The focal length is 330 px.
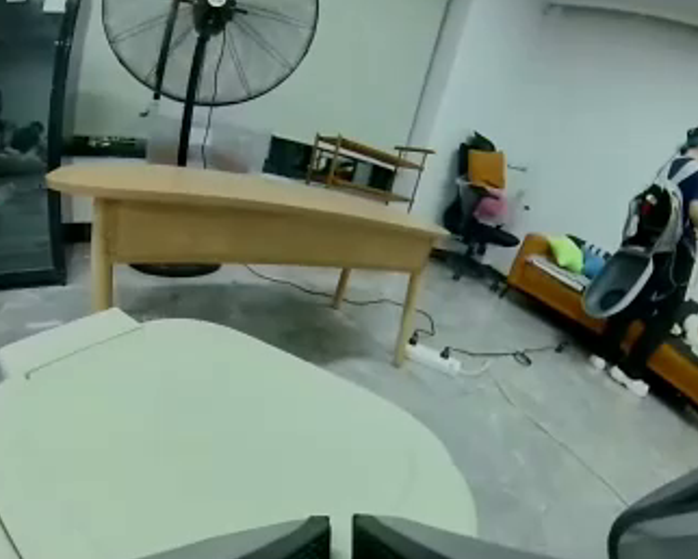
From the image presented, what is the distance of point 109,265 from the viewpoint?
1.652 ft

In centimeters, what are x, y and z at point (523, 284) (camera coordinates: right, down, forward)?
(122.3, 0.0, 218.2)

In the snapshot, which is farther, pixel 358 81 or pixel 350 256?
pixel 358 81

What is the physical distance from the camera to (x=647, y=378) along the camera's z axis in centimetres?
150.4

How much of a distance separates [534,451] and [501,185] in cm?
234.3

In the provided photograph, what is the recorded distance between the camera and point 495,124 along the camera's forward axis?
2.721 metres

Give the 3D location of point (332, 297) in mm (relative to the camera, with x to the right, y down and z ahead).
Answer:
(-73, 80, 1467)

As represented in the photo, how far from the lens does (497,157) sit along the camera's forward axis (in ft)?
8.324

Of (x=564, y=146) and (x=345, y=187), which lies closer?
(x=345, y=187)

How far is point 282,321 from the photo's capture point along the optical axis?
1.130 metres

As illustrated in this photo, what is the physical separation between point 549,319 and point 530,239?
654mm

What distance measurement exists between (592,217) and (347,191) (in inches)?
78.56

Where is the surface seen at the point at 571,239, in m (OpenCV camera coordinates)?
(1.775, -0.391, 2.419)

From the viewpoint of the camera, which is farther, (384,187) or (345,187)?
(384,187)

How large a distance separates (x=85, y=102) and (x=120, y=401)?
6.244 feet

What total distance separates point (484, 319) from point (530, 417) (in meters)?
0.873

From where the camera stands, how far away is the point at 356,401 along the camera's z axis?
20.1cm

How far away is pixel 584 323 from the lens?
1.862 m

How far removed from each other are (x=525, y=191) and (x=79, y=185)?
3.107m

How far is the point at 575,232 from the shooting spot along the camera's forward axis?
2.449 m

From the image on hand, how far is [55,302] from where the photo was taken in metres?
0.863

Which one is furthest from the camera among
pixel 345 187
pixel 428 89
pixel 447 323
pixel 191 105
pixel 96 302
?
pixel 428 89

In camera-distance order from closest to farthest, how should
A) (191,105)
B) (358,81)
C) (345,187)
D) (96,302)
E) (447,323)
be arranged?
1. (96,302)
2. (191,105)
3. (447,323)
4. (345,187)
5. (358,81)
